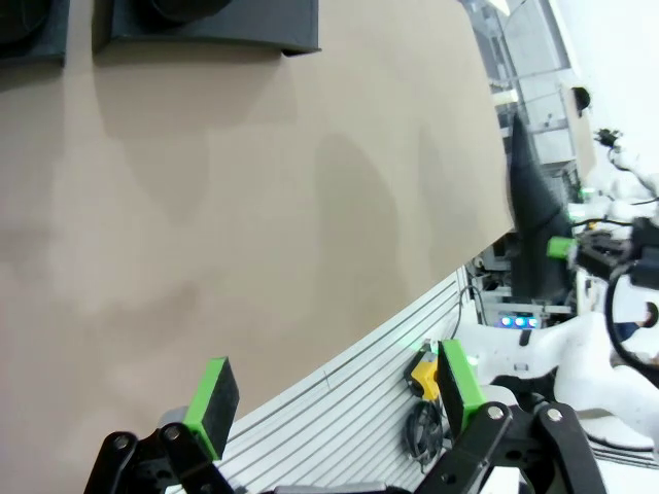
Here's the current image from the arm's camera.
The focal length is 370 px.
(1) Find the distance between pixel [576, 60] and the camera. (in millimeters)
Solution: 2563 millimetres
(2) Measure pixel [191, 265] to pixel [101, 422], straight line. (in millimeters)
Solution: 166 millimetres
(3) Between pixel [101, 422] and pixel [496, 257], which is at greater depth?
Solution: Pixel [496, 257]
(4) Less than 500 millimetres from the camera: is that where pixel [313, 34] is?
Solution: Yes
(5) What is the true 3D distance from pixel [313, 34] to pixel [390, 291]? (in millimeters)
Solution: 348 millimetres
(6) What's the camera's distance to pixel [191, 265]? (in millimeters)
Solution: 324 millimetres
